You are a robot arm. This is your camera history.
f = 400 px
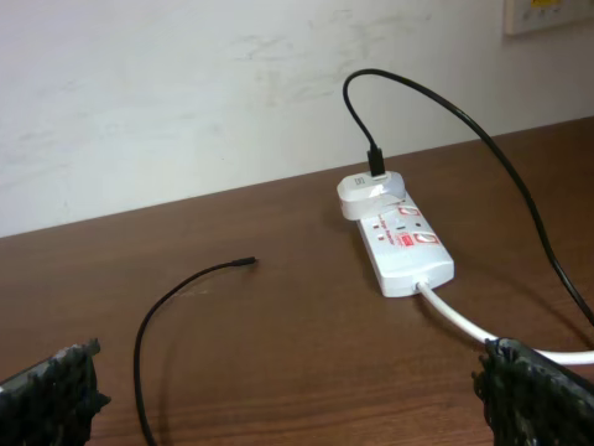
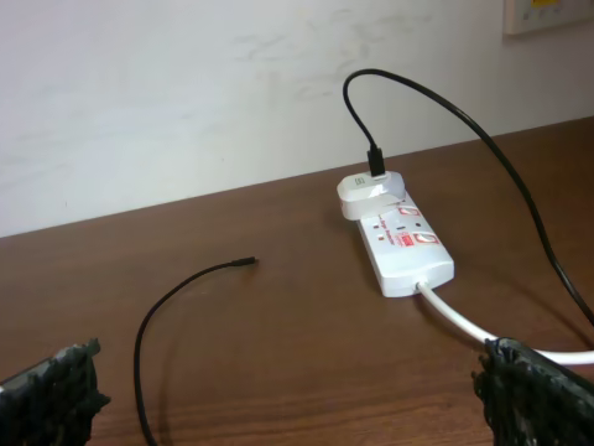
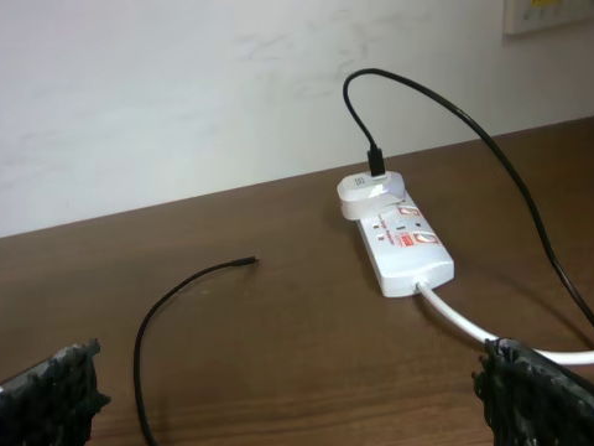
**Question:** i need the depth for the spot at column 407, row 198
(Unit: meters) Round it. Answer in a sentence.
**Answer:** It's about 0.44 meters away.

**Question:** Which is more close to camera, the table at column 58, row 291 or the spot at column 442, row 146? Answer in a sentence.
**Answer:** The table at column 58, row 291 is the nearer one.

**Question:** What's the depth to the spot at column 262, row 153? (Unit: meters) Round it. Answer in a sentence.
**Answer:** It's about 0.60 meters away.

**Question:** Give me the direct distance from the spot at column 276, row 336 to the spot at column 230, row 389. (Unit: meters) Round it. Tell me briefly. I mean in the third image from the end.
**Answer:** Around 0.06 meters, point to point.

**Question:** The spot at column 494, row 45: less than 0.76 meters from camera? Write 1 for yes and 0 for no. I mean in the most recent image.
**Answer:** 1

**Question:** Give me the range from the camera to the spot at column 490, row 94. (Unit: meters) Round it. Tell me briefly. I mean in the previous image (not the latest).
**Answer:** About 0.58 meters from the camera.

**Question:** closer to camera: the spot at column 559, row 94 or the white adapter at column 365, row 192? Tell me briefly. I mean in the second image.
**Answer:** Looks like the white adapter at column 365, row 192.

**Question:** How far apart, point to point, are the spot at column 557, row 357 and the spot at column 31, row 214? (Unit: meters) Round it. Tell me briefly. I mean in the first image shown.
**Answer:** roughly 0.71 meters

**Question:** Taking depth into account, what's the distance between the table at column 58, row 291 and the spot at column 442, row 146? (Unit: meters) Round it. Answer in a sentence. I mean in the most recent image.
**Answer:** It's about 0.55 meters.

